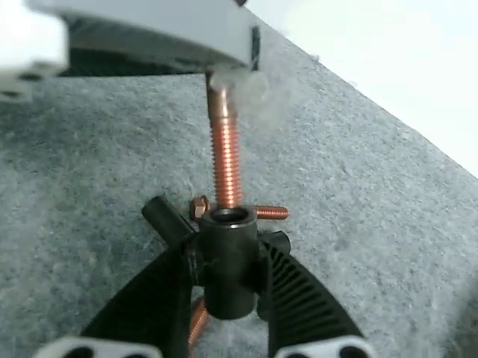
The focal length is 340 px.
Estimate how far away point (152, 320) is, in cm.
8.3
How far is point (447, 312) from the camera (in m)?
0.251
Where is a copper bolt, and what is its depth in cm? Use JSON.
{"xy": [221, 108], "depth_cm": 11.0}
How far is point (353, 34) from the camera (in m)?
0.433
